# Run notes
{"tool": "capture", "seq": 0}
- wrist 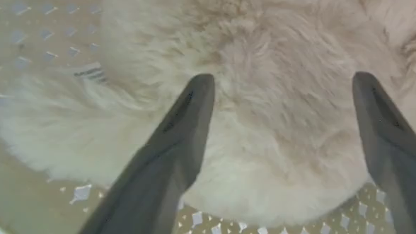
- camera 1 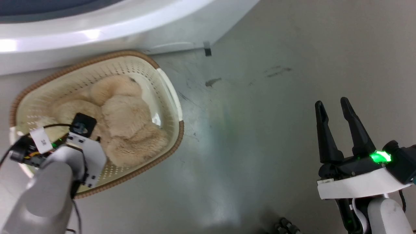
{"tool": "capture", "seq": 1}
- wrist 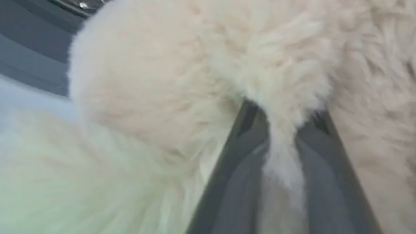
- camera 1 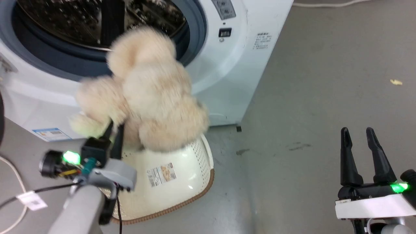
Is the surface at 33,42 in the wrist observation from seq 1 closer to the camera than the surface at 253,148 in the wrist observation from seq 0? no
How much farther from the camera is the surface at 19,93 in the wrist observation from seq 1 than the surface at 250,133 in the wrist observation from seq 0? 116 mm
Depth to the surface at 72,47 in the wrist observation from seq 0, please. 210 mm
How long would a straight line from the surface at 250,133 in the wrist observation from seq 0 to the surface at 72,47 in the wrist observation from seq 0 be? 124 mm
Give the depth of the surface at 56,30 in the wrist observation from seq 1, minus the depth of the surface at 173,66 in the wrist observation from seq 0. 133 mm
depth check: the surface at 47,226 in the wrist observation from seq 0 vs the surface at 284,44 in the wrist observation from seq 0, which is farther the surface at 47,226 in the wrist observation from seq 0
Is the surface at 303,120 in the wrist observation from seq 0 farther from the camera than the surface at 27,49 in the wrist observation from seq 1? no
